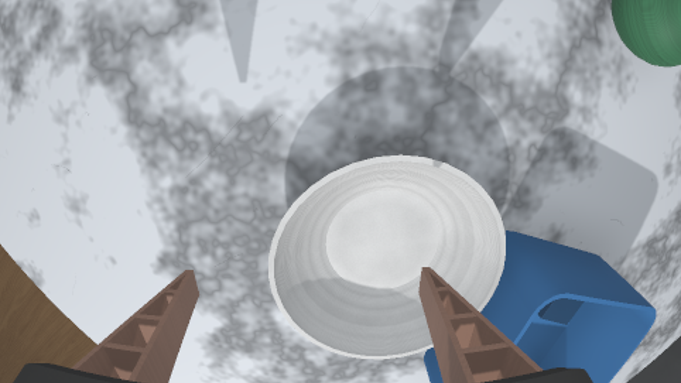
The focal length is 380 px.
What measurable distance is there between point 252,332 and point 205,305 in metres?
0.039

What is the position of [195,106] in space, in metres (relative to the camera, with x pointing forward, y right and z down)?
(0.194, -0.080, -0.047)

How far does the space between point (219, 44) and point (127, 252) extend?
0.494ft

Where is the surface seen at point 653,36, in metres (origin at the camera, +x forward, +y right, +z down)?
(0.139, 0.167, -0.082)

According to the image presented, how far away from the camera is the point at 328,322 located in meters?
0.220

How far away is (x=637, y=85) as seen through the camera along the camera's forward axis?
0.643 feet

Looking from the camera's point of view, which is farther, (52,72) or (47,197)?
(47,197)

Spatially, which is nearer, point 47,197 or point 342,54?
point 342,54

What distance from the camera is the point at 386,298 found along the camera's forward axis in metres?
0.235

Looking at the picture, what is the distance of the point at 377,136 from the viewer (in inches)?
8.05

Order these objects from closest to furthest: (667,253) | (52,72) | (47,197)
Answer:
1. (52,72)
2. (47,197)
3. (667,253)

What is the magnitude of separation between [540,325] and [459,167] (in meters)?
0.160

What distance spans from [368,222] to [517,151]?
0.332 ft

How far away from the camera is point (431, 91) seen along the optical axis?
0.196 m

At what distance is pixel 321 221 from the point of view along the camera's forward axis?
21.2 centimetres

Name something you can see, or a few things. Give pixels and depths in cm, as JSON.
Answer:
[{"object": "bowl", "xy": [380, 253], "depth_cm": 22.7}, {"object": "bin", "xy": [557, 277], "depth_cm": 17.9}, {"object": "ball", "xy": [660, 13], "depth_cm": 12.9}]

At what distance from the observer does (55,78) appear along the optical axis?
7.10 inches

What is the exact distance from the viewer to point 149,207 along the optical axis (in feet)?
0.703
